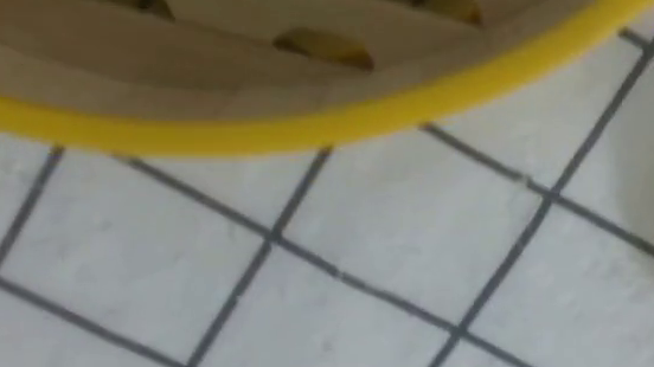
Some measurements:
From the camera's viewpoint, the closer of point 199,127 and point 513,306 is point 199,127.
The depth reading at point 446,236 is 24.0 centimeters.
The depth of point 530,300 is 24.3 centimeters.
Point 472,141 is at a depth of 23.4 centimeters.
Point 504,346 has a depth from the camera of 24.6 centimeters.
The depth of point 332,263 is 24.4 centimeters.
